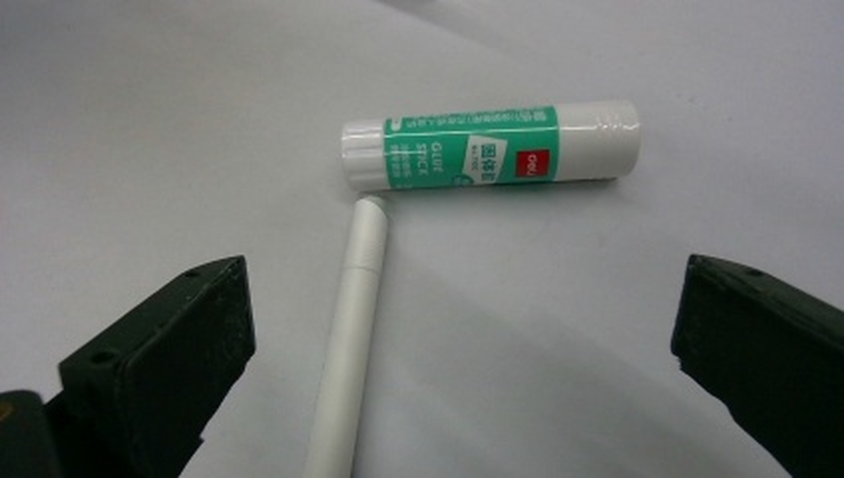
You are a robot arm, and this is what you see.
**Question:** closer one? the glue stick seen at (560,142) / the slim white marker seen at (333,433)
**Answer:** It looks like the slim white marker is nearer.

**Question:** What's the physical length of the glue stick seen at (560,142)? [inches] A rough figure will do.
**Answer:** Probably 4 in.

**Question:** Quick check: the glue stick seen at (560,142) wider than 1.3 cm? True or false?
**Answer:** True

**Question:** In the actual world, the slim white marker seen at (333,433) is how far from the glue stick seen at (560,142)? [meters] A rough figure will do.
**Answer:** Close to 0.11 m.

